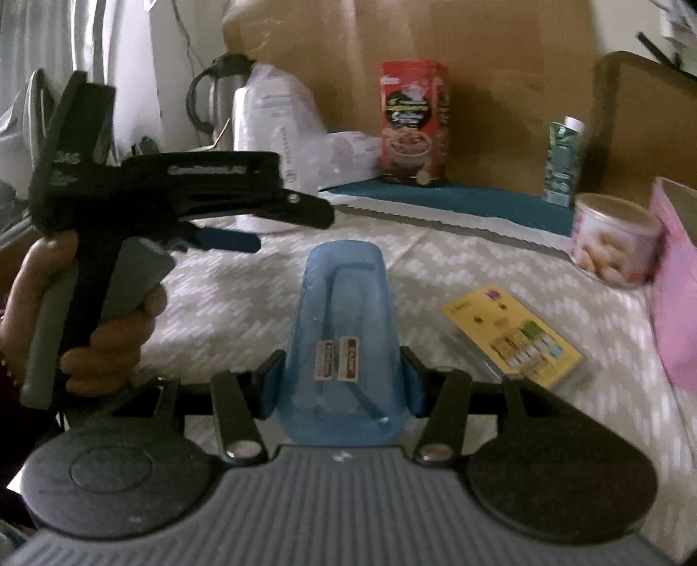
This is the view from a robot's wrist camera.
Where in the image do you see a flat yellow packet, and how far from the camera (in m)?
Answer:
(514, 335), 0.155 metres
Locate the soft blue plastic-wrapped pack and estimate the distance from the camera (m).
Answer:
(344, 331), 0.124 metres
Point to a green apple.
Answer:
I don't see a green apple.
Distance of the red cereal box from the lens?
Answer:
0.401 metres.
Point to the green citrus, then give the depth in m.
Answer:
I'd need a view that shows the green citrus, and this one doesn't.
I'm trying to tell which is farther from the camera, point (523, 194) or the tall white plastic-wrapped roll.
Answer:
Point (523, 194).
